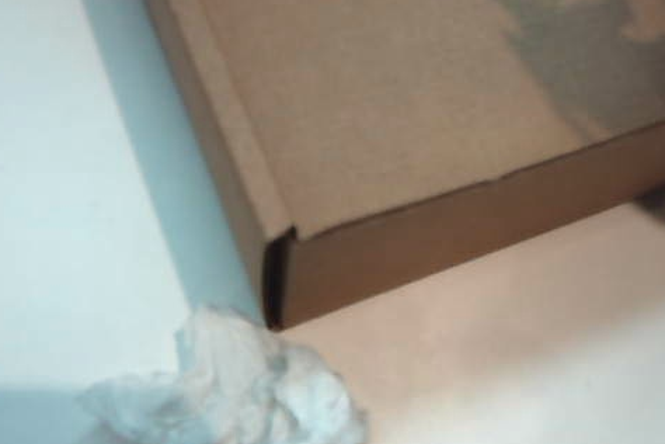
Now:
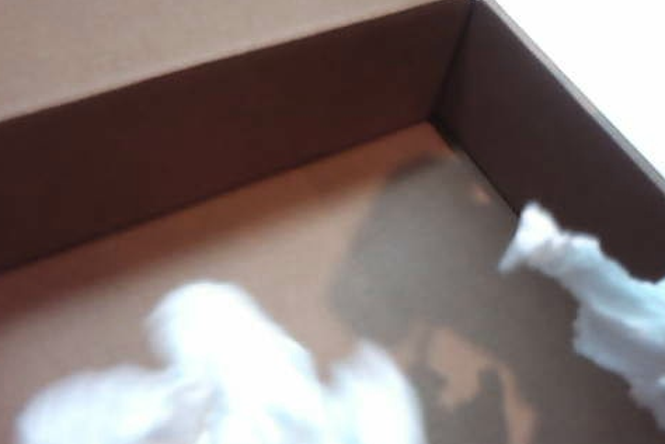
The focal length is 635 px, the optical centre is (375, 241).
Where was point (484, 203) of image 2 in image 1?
out of view
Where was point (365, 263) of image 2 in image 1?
out of view
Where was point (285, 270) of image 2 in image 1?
out of view
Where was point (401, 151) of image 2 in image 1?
out of view
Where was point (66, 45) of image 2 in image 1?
out of view
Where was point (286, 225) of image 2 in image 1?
out of view
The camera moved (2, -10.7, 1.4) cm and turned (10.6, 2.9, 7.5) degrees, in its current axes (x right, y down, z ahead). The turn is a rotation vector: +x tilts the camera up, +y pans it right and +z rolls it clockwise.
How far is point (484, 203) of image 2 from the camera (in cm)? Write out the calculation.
Match in image 1: out of view, so can't triangulate
Estimated depth ≈ 25.1 cm
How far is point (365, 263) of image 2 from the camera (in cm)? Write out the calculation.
Match in image 1: out of view, so can't triangulate
Estimated depth ≈ 22.9 cm
